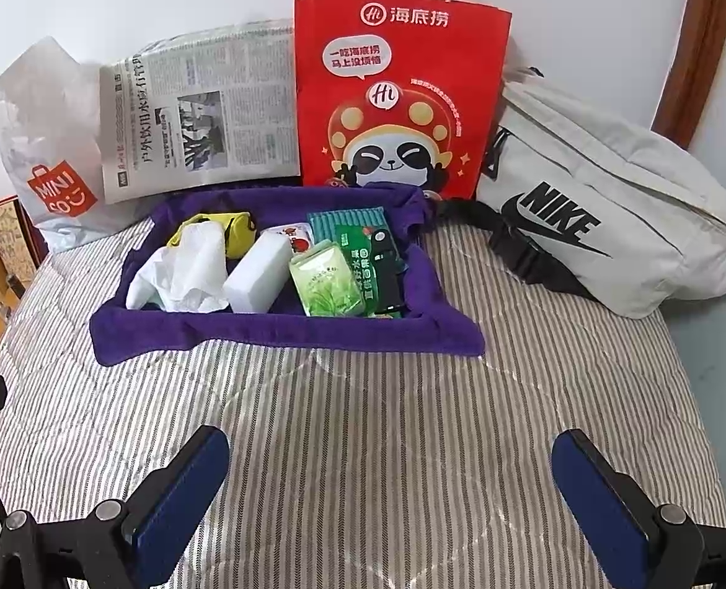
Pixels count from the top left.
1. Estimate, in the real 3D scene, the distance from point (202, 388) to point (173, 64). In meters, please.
Around 0.37 meters.
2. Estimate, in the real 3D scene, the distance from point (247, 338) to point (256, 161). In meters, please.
Around 0.24 meters.
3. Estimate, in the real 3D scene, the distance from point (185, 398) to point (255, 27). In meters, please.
Around 0.41 meters.
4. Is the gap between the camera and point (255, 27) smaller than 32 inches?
yes
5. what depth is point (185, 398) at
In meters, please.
Around 0.32 meters.
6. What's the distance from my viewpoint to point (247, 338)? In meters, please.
It's about 0.34 meters away.
